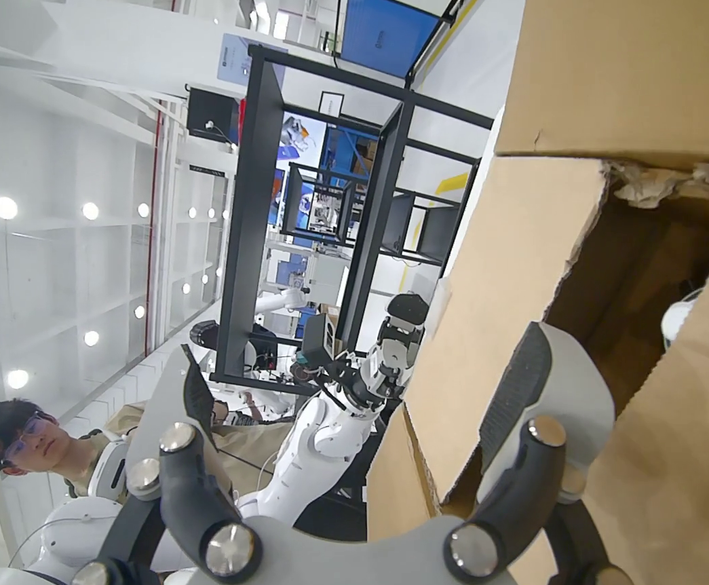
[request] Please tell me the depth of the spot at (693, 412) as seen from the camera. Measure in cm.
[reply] 8.0 centimetres
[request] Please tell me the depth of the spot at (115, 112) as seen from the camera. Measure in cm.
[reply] 442.4 centimetres
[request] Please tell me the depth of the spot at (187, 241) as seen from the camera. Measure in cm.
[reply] 561.7 centimetres
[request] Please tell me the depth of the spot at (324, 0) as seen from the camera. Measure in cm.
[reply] 448.3 centimetres
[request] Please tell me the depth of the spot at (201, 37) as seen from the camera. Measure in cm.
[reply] 312.6 centimetres
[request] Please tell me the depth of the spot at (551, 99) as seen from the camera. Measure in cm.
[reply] 16.7 centimetres
